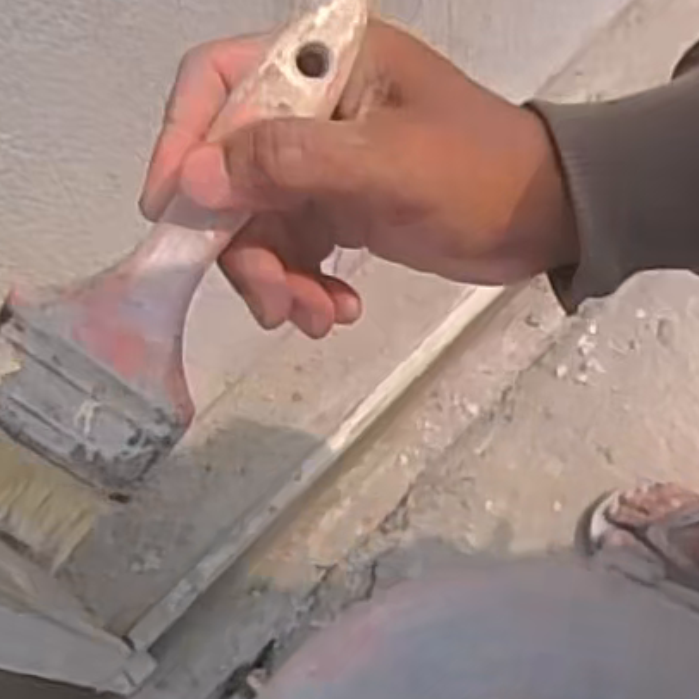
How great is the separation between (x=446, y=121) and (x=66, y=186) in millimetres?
231

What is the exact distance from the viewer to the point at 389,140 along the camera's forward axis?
0.880 feet

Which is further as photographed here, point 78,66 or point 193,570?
point 193,570

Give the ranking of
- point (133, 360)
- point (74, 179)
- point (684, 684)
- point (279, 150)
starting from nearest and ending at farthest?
point (279, 150), point (133, 360), point (684, 684), point (74, 179)

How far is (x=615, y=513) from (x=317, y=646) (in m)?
0.716

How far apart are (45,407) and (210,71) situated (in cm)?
10.3

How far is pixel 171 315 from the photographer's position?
288mm

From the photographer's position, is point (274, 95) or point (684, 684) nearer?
point (274, 95)

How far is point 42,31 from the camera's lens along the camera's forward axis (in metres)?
0.375

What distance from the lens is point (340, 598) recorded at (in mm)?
970

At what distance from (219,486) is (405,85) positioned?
539mm

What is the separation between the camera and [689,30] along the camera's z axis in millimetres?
947

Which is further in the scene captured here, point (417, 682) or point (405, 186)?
point (417, 682)

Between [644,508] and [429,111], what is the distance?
801mm

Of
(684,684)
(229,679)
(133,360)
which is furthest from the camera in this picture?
(229,679)

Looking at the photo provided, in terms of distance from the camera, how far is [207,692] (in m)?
0.932

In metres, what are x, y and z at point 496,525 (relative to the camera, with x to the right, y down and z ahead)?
(0.146, 0.175, 1.029)

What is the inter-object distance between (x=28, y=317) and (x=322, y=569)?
28.31 inches

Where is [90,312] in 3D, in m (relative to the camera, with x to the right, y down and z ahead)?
(-0.071, -0.010, 0.284)

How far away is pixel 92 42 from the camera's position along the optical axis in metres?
0.398

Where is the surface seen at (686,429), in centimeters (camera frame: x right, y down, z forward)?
(34.5, 8.2, 106.8)

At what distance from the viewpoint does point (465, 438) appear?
1020mm

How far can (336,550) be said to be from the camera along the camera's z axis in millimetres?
966
